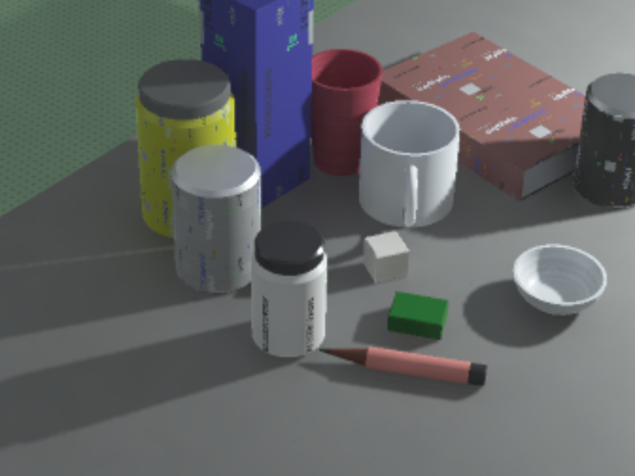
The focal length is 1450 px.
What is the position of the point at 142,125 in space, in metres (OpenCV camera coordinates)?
(-0.150, -0.097, 1.247)

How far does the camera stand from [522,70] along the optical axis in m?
1.482

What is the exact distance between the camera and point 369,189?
4.355ft

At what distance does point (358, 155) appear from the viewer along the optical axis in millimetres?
1380

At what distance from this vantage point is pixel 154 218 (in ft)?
4.267

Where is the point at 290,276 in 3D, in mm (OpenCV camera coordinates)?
(-21, 30, 1136)

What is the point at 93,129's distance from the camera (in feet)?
8.840

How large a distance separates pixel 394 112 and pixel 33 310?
377 millimetres

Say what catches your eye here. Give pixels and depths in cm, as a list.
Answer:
- cup [341, 106]: 133.1 cm
- marker [414, 365]: 116.6 cm
- can [618, 140]: 130.8 cm
- bowl [560, 278]: 126.9 cm

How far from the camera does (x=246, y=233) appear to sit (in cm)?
122.1

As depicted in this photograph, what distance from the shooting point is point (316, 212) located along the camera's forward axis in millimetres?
1346

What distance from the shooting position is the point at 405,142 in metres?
1.376

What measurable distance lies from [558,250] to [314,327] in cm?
24.2
